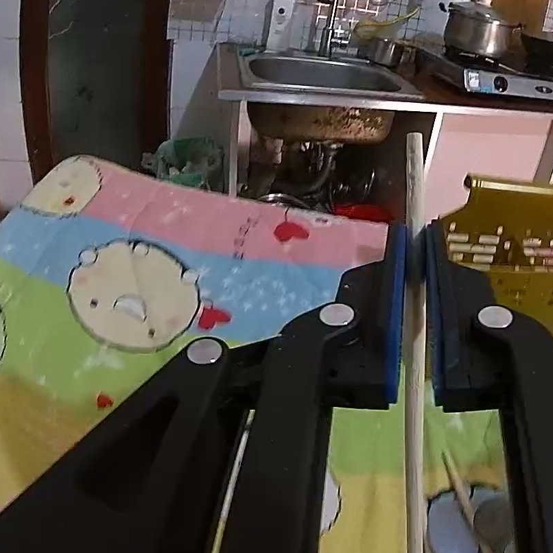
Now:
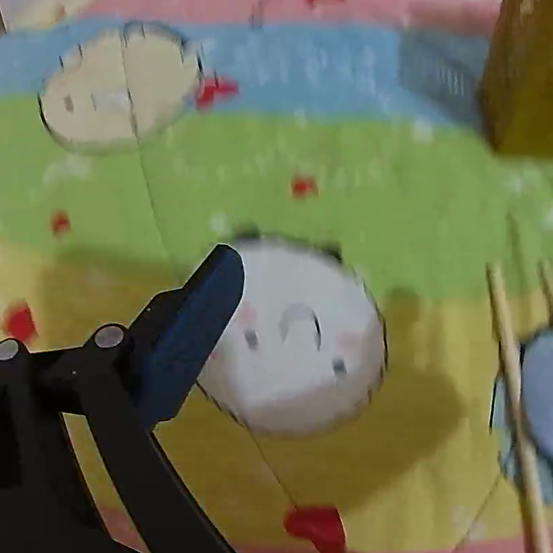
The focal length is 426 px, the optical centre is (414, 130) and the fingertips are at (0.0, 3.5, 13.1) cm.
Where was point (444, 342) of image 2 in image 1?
[377, 497]
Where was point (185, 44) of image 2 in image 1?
[185, 270]
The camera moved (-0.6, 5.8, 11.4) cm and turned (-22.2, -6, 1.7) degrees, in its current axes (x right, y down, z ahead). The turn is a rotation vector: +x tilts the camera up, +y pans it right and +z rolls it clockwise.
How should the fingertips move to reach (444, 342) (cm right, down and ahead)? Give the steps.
Match in image 1: (377, 497)
Lens distortion: too large to triangulate
Depth ~ 17.1 cm
Right of the camera ~ 1.3 cm
Down from the camera ~ 9.4 cm
Offset = (right, down, depth) - fingertips = (1.3, 9.4, 17.1) - (0.0, 3.5, 13.1) = (1.3, 5.9, 4.0) cm
If I closed now, would that point be between the fingertips? no
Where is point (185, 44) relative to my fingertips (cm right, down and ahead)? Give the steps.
Match in image 1: (185, 270)
Lens distortion: too large to triangulate
Depth ~ 29.9 cm
Right of the camera ~ -18.3 cm
Down from the camera ~ -6.9 cm
Offset = (right, down, depth) - fingertips = (-18.3, -6.9, 29.9) - (0.0, 3.5, 13.1) = (-18.3, -10.4, 16.8) cm
If I closed now, would that point be between the fingertips? no
